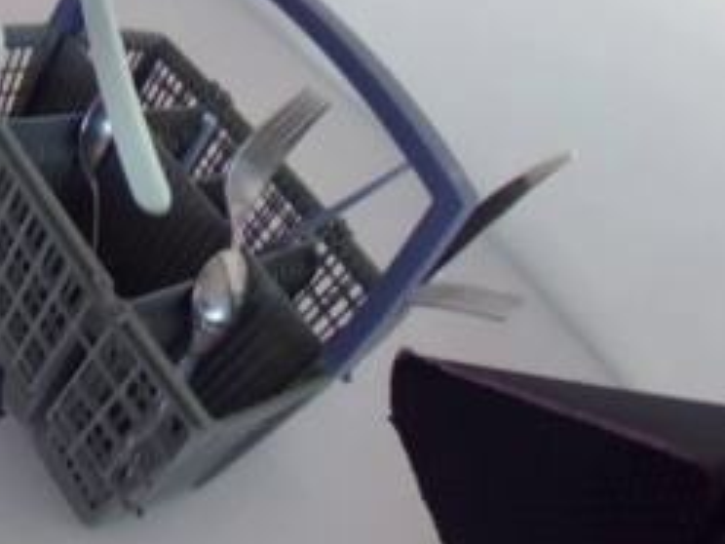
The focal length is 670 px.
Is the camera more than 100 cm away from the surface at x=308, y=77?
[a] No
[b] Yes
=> [a]
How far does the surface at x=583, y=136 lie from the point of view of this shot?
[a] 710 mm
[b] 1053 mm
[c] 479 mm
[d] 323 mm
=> [a]
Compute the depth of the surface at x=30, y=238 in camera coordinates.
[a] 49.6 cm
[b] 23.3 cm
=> [b]
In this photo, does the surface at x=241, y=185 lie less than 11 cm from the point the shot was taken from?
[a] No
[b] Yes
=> [a]
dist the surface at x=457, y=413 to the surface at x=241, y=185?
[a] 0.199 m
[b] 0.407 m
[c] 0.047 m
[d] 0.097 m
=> [a]
